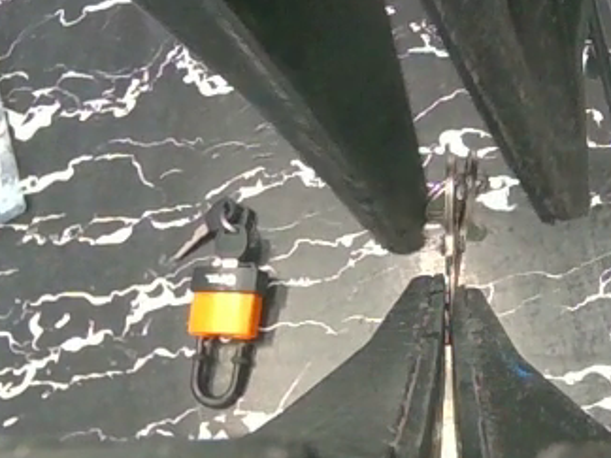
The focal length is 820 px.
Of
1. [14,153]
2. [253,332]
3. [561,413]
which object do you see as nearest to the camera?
[561,413]

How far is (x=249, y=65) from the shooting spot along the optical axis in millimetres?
121

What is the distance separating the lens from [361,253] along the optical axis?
0.512 m

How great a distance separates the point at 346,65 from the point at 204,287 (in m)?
0.396

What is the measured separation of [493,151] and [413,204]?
1.224 ft

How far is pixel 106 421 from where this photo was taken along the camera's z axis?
53.9 centimetres

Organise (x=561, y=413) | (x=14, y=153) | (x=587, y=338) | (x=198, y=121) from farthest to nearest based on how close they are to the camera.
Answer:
1. (x=14, y=153)
2. (x=198, y=121)
3. (x=587, y=338)
4. (x=561, y=413)

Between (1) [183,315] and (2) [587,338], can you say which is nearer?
(2) [587,338]

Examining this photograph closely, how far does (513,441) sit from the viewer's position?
0.249ft

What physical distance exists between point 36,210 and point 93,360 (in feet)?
0.416

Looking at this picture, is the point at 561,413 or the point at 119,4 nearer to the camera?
the point at 561,413

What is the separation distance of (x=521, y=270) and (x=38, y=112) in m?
0.387

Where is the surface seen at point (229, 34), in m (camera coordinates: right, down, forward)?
(-0.010, -0.027, 0.118)

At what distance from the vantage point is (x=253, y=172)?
1.844 ft

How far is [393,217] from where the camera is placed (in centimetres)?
14.0

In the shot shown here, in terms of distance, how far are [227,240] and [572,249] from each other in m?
0.216

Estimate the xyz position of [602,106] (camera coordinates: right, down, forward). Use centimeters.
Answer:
(18.5, -7.6, 48.4)

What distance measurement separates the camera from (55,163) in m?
0.627

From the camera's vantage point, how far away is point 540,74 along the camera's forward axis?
0.391 feet

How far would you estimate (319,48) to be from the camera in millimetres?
129

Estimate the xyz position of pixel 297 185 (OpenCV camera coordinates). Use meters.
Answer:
(-0.003, -0.029, 0.546)

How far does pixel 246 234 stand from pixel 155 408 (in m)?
0.119

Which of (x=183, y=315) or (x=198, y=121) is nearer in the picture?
(x=183, y=315)
